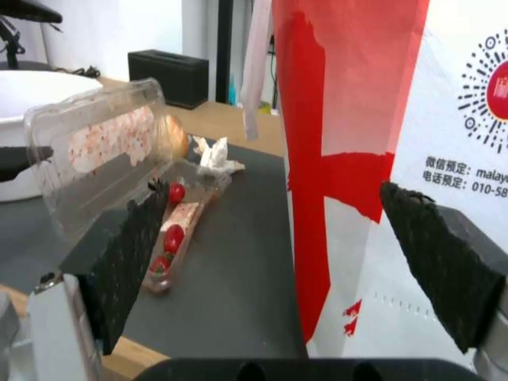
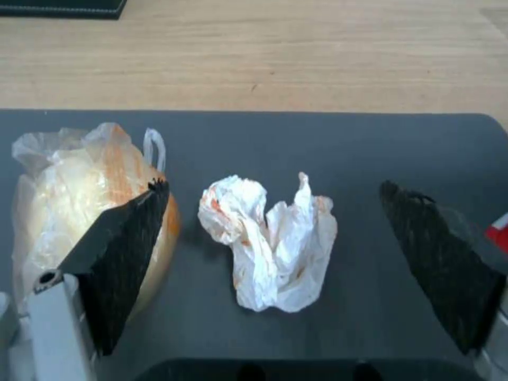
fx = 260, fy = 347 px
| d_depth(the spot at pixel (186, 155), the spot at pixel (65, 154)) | 87 millimeters |
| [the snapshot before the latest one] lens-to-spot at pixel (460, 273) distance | 80 millimeters |
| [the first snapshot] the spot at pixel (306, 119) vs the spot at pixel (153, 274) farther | The spot at pixel (153, 274) |
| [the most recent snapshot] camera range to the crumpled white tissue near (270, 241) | 152 millimeters |
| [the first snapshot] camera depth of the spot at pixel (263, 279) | 313 millimeters |
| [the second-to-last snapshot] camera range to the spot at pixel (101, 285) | 77 millimeters |
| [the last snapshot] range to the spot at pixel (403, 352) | 157 millimeters |
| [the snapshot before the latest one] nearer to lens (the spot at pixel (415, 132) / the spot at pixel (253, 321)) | The spot at pixel (415, 132) |
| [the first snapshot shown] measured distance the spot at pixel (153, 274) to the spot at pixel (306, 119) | 201 millimeters |
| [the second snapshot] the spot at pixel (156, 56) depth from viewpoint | 302 millimeters |
